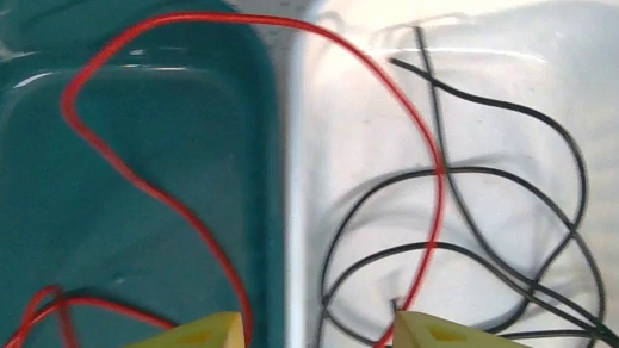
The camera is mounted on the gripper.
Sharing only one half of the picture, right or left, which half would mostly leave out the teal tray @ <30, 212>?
Right.

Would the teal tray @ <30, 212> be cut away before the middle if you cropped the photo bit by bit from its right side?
No.

